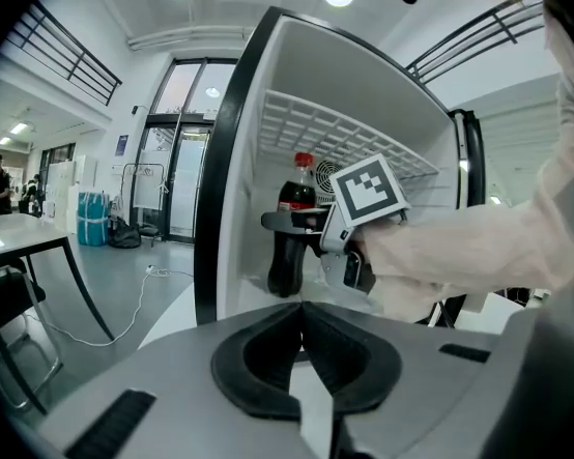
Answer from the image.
Of point (246, 87) and point (287, 194), the one in front from the camera's view is point (246, 87).
Seen from the camera, point (291, 180) lies at a depth of 10 inches.
Measured from the camera, the closer of point (240, 179) and point (165, 166) is point (240, 179).
Out of point (333, 135) and point (314, 152), closest to the camera is point (333, 135).
